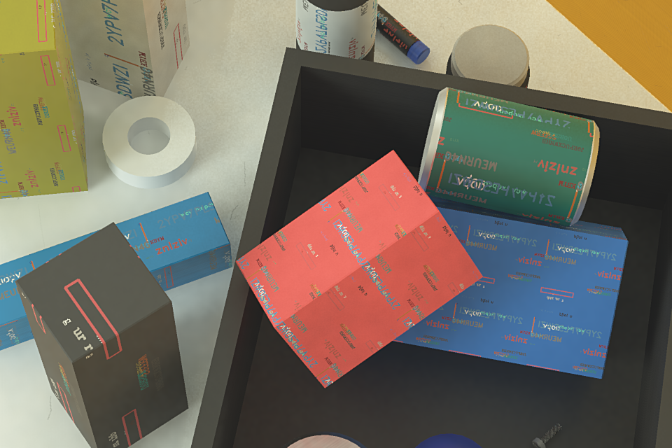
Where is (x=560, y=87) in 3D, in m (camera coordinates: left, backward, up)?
(-0.173, -1.406, 0.105)

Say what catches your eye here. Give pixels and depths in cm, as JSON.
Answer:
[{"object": "can", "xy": [509, 157], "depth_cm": 120.3}]

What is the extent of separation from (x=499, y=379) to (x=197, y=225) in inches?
9.50

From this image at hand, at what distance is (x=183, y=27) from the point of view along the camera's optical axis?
1383 mm

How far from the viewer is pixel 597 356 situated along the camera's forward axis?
1.23 m

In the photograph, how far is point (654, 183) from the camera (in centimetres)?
132.4

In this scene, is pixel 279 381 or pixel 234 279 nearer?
pixel 234 279

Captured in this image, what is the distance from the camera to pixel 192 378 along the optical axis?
1.29 metres

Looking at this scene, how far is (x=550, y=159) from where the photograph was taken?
120.3cm

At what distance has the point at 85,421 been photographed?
120.6 centimetres

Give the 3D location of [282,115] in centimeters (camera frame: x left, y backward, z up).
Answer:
(3.7, -125.3, 7.5)

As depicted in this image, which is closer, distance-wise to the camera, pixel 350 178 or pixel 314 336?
pixel 314 336

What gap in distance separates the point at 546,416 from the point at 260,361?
0.20 metres

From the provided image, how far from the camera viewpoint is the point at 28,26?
1.19 m

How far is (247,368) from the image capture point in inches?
50.13

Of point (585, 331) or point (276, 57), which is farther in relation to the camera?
point (276, 57)

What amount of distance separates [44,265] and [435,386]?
31.2cm

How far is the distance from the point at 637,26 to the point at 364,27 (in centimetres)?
49.4
